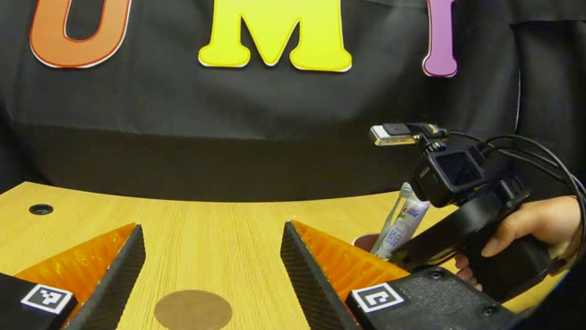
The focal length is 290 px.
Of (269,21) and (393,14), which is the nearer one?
(269,21)

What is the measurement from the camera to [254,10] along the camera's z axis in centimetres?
51.4

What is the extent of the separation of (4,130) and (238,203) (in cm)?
58.4

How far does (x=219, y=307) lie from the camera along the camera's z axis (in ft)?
0.995

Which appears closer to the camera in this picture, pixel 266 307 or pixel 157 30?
pixel 266 307

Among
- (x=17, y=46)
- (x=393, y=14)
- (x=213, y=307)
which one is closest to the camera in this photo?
(x=213, y=307)

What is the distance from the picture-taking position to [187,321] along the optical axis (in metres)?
0.266

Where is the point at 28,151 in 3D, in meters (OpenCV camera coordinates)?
(-0.571, -0.001, 0.433)

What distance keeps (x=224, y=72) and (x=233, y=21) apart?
12.7 centimetres

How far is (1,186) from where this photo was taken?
41.9 centimetres

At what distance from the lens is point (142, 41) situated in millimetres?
460

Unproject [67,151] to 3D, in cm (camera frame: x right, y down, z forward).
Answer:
(-46.6, -0.9, 46.8)

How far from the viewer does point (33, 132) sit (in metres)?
0.422

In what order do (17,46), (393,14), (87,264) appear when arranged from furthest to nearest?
(393,14), (17,46), (87,264)

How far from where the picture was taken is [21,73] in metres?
0.373

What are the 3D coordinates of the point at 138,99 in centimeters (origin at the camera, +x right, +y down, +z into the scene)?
(-30.0, -14.1, 48.7)

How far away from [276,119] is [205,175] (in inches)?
7.86

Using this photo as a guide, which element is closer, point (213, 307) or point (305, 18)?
point (213, 307)

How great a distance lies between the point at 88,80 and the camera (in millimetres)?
439

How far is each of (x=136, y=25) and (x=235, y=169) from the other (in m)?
0.404

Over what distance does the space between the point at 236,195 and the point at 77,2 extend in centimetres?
61.3

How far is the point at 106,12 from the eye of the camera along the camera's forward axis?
1.353 feet

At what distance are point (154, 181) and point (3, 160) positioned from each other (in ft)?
1.289
